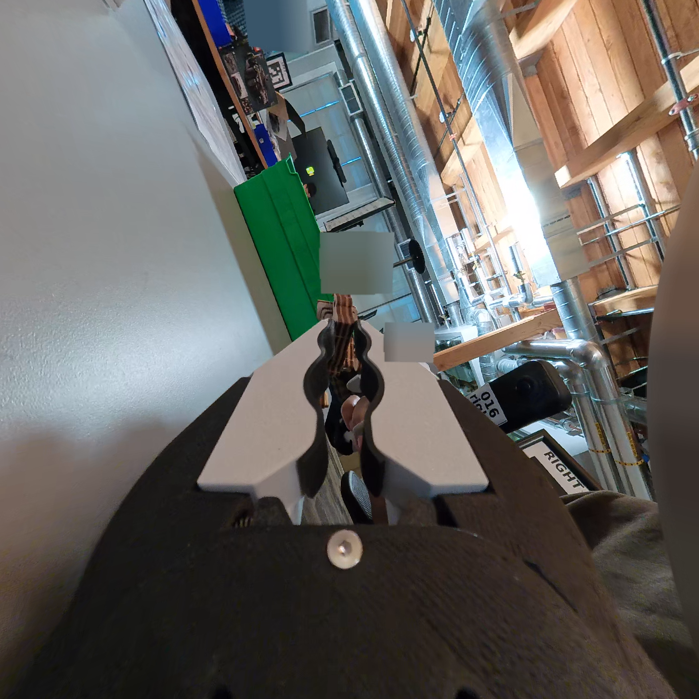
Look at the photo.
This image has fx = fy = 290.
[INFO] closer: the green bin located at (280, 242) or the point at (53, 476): the point at (53, 476)
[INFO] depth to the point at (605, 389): 7.3 feet
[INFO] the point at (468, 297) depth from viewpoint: 15.2 feet
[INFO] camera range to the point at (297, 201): 1.5 feet
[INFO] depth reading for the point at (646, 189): 7.6 feet
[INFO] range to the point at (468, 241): 14.6 feet
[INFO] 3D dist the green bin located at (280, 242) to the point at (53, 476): 1.4 feet
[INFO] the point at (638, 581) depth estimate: 0.7 feet
